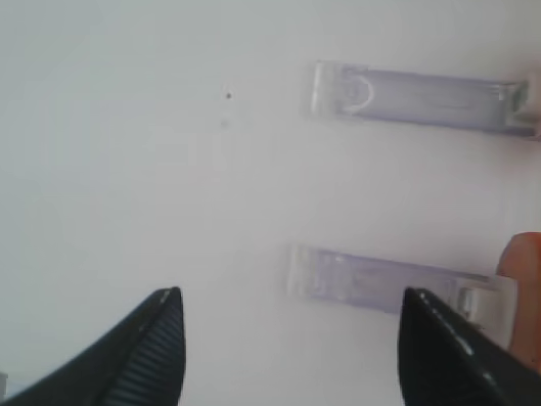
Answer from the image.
Which one's nearer, the point at <459, 166> or the point at <74, 110>?
point at <459, 166>
What is the depth value of the point at <208, 81>? Give it in millimetres. Leave out the unit.
363
distance the point at <74, 110> and the point at <208, 81>
Give it in millimetres. Leave out the unit.
105
How much distance separates the camera from the point at <213, 294>? Give it in millimetres. Leave out the unit.
351
How far does the camera sit from the point at <466, 206>? Give it in millimetres. Leave out the unit.
325
I want to know how far the point at <456, 87> is from the camera. Give it in millimetres. Leave out the unit.
331
